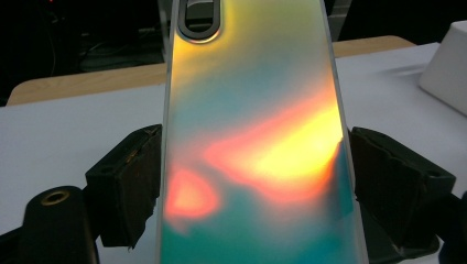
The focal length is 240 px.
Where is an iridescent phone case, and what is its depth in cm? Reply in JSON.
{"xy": [260, 207], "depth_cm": 7.9}
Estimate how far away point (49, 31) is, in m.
1.06
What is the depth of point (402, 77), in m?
0.40
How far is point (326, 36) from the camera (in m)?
0.10
